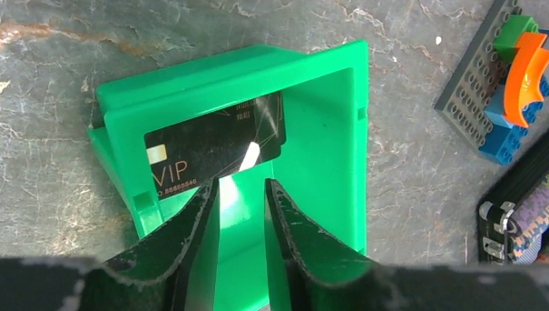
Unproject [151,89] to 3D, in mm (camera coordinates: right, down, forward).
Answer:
(-55, -30, 173)

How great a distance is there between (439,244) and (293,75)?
38.8 centimetres

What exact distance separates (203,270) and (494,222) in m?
0.475

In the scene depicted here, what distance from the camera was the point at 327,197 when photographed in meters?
0.234

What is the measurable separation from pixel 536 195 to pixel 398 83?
0.288 m

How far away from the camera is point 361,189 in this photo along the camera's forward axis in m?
0.215

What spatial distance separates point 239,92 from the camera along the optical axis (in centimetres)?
14.9

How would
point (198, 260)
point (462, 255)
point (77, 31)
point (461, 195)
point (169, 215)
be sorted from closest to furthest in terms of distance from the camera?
point (198, 260) → point (77, 31) → point (169, 215) → point (461, 195) → point (462, 255)

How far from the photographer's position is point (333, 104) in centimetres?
19.9

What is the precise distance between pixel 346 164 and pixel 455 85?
0.697 feet

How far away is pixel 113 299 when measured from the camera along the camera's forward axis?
0.040 meters

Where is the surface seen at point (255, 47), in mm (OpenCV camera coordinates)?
(-12, -64, 231)

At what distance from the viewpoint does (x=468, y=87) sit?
376 mm

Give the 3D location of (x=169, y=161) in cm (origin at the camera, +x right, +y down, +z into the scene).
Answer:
(-5.3, 0.3, 19.5)

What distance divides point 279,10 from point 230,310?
0.187 m

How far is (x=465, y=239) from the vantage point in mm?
513

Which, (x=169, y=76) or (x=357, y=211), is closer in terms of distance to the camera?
(x=169, y=76)

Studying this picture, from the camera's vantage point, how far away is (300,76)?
0.538ft

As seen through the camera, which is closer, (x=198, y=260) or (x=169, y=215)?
(x=198, y=260)

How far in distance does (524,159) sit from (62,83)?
0.539 meters

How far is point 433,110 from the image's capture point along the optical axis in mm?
371

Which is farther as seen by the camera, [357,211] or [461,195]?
[461,195]

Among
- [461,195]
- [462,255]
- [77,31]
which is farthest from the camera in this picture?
[462,255]
